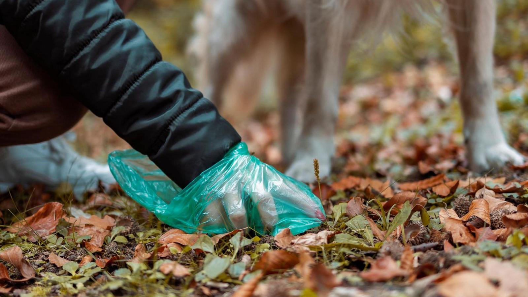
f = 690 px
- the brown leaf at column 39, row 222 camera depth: 105 cm.
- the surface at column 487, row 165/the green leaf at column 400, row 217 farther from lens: The surface at column 487, row 165.
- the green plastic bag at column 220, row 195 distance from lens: 94 cm.
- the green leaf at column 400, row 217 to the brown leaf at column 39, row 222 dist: 54 cm.
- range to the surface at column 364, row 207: 99 cm.
